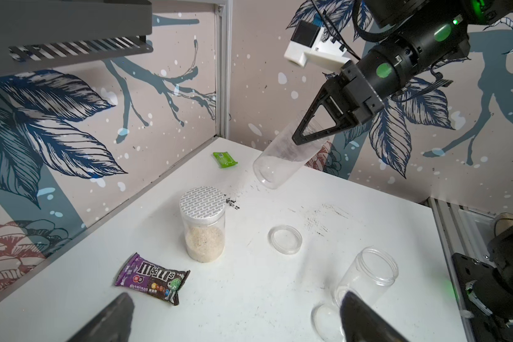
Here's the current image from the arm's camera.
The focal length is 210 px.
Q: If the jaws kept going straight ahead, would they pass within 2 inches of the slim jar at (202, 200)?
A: No.
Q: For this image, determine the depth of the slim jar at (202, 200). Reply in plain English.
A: The range from the camera to the slim jar at (202, 200) is 15.1 inches.
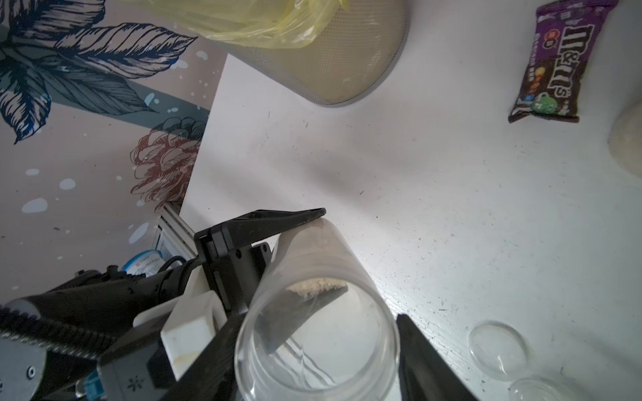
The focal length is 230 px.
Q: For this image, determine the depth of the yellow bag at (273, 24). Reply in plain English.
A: The range from the camera to the yellow bag is 7.0 inches.
